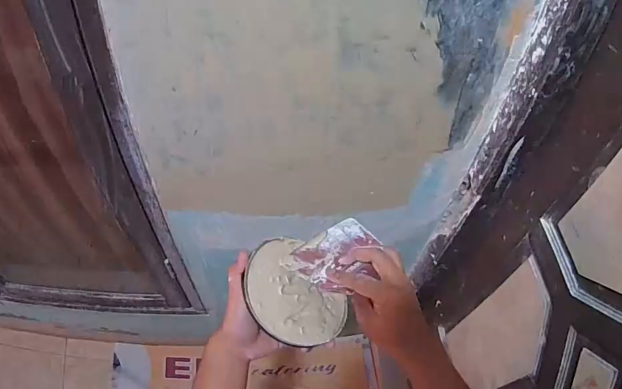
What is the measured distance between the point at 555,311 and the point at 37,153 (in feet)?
4.205

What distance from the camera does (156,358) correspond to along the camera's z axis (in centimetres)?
143.7

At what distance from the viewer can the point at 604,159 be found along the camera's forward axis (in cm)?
48.8

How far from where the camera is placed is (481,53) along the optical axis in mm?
516

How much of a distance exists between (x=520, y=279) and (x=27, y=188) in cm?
132.5

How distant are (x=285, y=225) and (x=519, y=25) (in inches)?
22.44

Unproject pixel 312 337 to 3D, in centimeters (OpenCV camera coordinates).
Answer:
(0.2, 17.5, 47.6)

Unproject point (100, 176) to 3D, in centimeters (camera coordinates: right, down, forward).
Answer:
(-37.7, -2.2, 66.4)

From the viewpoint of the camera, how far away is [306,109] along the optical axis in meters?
0.576

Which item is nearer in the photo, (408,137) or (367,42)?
(367,42)

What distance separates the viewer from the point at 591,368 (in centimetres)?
49.6

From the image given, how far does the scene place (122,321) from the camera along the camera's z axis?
1213 millimetres

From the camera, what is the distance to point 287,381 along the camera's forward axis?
4.672ft

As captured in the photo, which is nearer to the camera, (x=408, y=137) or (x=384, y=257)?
(x=384, y=257)

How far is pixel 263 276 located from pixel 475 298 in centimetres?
62.1

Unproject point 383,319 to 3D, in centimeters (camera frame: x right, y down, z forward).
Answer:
(7.9, 14.0, 43.2)

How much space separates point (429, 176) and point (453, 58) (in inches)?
10.64

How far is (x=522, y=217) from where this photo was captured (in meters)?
0.699

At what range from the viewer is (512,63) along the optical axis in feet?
1.751

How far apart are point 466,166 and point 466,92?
0.187m
